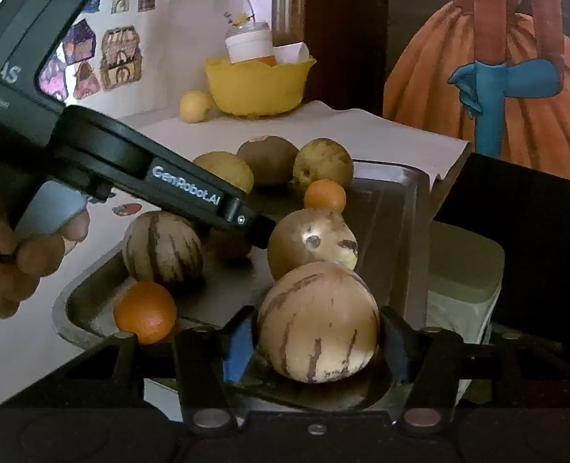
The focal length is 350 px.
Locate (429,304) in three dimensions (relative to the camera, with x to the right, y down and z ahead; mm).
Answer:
(279, 144, 650)

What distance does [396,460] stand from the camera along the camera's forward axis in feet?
0.142

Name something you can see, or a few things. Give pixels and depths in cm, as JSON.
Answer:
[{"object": "striped beige melon", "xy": [318, 321], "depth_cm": 11.8}]

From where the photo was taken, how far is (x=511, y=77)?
2.001 feet

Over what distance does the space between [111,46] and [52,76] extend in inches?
4.42

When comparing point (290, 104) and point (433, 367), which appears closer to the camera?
point (433, 367)

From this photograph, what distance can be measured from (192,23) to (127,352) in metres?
0.669

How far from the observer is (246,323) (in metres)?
0.123

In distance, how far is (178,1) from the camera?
0.535 m

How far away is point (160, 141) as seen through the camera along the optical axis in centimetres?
50.5

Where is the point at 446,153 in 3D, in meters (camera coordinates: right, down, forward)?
(0.223, -0.109, 0.459)

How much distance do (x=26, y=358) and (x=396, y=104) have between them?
0.862 m

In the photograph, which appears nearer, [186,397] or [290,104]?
[186,397]

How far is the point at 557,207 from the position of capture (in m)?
0.661

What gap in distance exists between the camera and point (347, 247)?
7.48 inches

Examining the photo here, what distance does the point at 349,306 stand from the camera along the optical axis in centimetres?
12.1

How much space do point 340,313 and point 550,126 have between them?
0.775m

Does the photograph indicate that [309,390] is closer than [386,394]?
No
